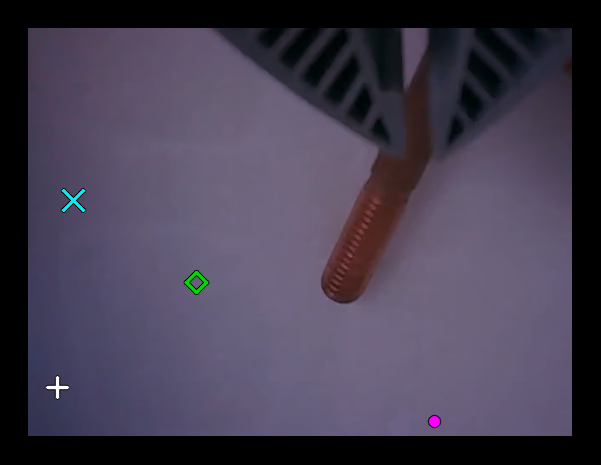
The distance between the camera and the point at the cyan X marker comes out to 15.8 centimeters.
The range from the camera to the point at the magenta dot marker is 16.5 centimeters.
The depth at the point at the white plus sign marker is 13.8 centimeters.
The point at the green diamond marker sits 15.9 centimeters from the camera.
